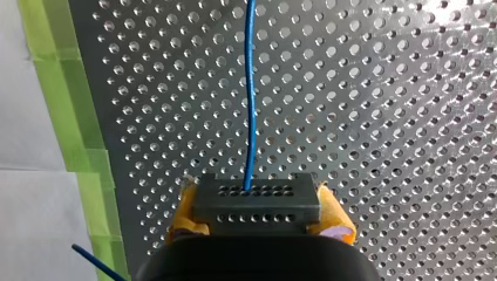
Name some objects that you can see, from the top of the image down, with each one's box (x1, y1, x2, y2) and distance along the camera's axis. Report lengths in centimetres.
- perforated metal sheet: [70, 0, 497, 280]; 32.4 cm
- white paper sheet: [0, 0, 66, 171]; 37.8 cm
- green masking tape: [19, 0, 129, 277]; 33.2 cm
- white paper sheet: [0, 171, 97, 281]; 41.5 cm

